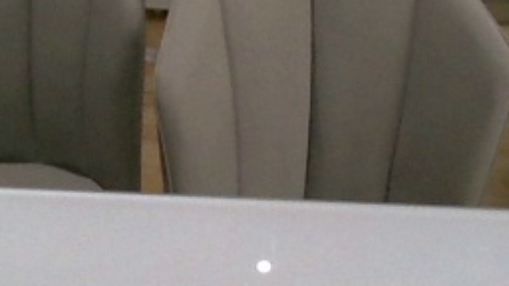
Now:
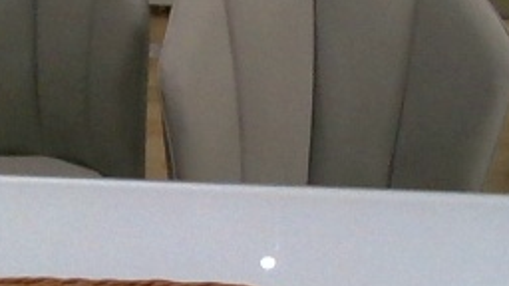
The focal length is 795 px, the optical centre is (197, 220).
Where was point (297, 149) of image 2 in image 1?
[294, 160]
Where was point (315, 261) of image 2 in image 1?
[312, 277]
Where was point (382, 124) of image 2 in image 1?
[380, 134]
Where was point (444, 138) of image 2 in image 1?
[443, 148]
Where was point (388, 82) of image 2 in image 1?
[387, 92]
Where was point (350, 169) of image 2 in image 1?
[348, 180]
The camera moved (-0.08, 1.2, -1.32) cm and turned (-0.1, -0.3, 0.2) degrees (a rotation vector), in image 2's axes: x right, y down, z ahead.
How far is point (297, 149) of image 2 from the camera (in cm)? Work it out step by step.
Match in image 1: (294, 160)
Lens distortion: small
Corrected for the turn = (294, 160) rotated by (0.1, 0.3, -0.2) degrees = (298, 158)
Parallax in y = 158 - 149 = 9 px, too small to triangulate
Depth by eye ≈ 107.2 cm
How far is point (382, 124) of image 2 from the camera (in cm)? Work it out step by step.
Match in image 1: (380, 134)
Lens distortion: small
Corrected for the turn = (380, 134) rotated by (0.1, 0.3, -0.2) degrees = (384, 132)
Parallax in y = 132 - 124 = 8 px, too small to triangulate
Depth by eye ≈ 105.1 cm
